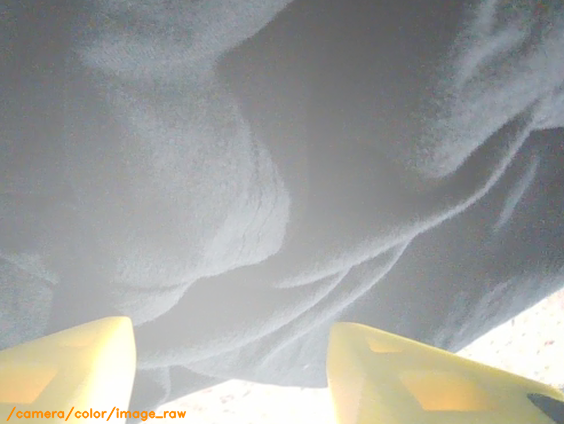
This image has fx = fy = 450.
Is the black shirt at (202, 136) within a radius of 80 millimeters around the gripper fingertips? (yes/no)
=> yes
